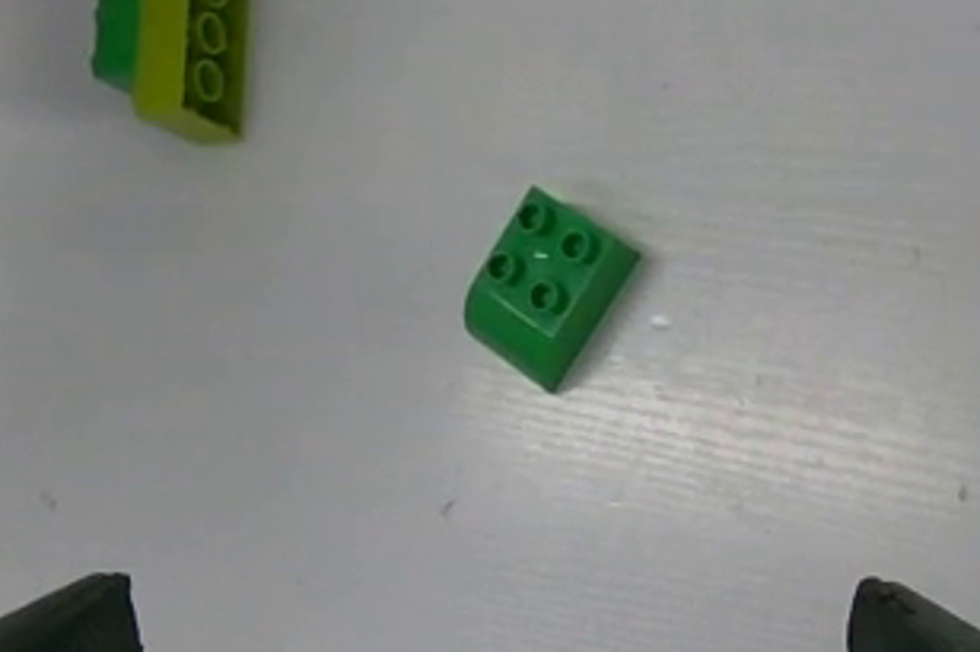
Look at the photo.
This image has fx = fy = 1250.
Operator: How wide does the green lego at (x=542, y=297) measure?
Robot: 3.6 centimeters
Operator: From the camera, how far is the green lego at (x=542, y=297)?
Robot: 34.4 centimeters
